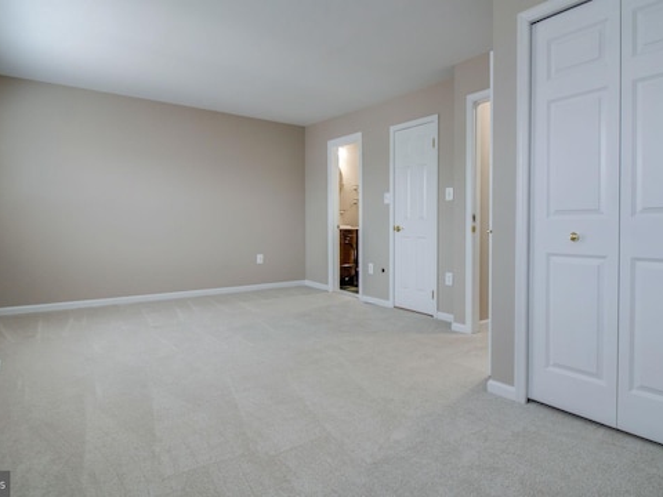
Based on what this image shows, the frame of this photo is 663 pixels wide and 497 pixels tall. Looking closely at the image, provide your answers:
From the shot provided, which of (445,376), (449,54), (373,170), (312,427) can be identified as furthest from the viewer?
(373,170)

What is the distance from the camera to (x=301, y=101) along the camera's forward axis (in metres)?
4.97

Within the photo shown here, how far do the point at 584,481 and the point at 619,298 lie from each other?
80cm

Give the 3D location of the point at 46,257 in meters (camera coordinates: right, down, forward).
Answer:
(-2.96, 0.09, 4.70)

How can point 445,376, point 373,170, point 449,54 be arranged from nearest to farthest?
point 445,376
point 449,54
point 373,170

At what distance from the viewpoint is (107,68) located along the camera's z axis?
4090 millimetres

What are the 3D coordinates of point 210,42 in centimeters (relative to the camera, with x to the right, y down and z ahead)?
(-93, -161, 338)

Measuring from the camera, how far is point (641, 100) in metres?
1.69

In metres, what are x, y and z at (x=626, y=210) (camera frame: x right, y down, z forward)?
(1.31, -0.17, 1.75)

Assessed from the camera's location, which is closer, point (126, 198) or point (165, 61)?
point (165, 61)

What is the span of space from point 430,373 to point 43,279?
4.20 metres

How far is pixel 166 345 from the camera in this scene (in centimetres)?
337

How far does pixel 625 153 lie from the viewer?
1.75 meters

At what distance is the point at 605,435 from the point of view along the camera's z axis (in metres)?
1.78

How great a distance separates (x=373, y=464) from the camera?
1654mm

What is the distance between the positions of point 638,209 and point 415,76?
9.10 feet

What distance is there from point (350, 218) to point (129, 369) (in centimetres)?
448

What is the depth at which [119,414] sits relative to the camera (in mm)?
2195

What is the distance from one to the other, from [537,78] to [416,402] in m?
1.81

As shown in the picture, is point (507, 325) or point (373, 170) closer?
point (507, 325)

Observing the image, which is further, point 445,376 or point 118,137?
point 118,137

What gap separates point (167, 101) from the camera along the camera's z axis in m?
5.18

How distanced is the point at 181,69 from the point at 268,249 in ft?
8.92
